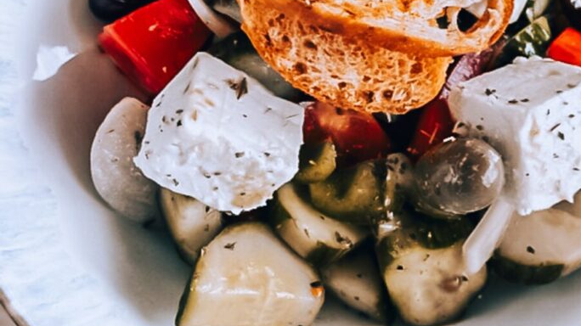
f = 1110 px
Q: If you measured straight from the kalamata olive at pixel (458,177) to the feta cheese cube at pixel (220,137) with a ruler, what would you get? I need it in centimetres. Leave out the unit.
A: 6.9
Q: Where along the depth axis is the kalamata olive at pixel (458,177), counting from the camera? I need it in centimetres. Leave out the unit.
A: 31.9
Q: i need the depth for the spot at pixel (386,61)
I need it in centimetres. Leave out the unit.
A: 32.8
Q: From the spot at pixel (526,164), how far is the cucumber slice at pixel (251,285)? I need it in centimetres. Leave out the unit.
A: 8.8
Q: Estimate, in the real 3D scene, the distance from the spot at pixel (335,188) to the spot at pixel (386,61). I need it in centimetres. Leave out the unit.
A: 4.1
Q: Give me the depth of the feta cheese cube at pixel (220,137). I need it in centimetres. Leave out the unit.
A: 32.2
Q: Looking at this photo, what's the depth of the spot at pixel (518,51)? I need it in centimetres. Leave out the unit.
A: 35.4
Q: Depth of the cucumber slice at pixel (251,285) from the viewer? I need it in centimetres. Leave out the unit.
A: 32.4
